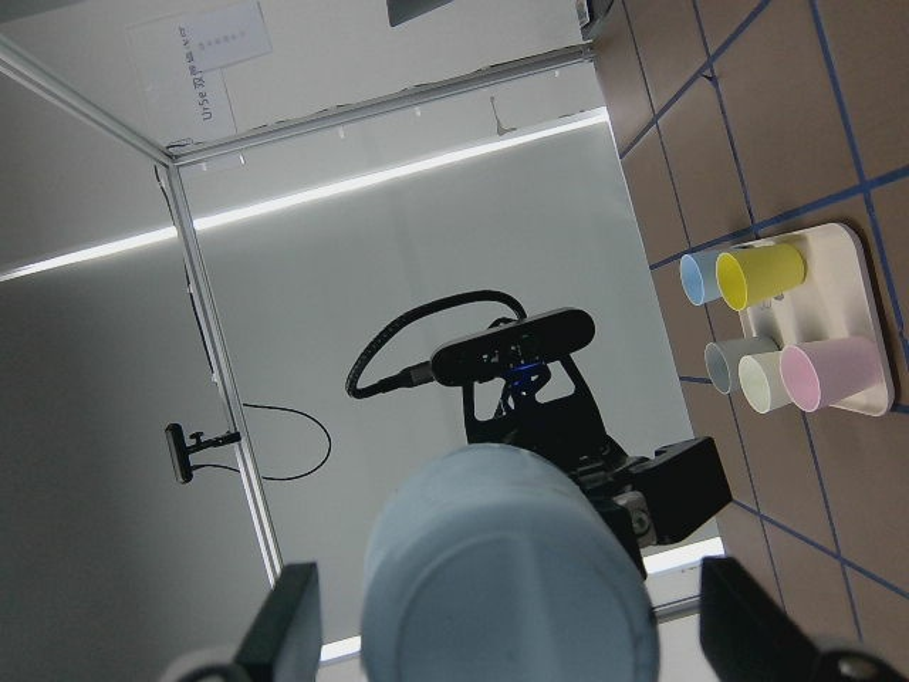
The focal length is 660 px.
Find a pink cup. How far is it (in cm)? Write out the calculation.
Location: (831, 370)
Endpoints: (825, 339), (837, 401)
Size in the image = √((837 − 825)² + (401 − 339)²) = 63 px
Real size ≈ 6.8 cm
Depth = focal length × real size ÷ size in the image = 660 × 6.8 ÷ 63 = 71.2 cm
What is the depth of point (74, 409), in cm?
231.4
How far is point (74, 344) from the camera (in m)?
2.304
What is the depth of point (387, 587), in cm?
14.2
